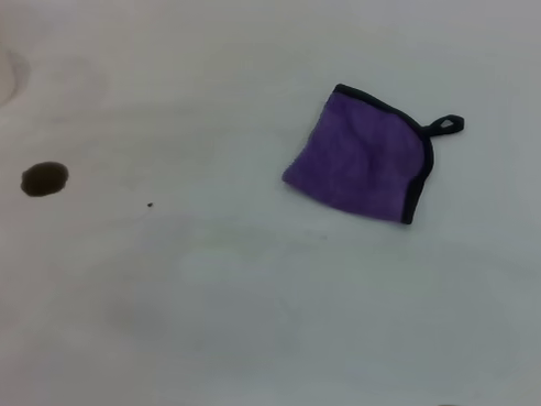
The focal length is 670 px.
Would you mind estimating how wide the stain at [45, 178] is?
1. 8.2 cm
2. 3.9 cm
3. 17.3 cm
2.

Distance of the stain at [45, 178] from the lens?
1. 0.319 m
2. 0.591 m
2.

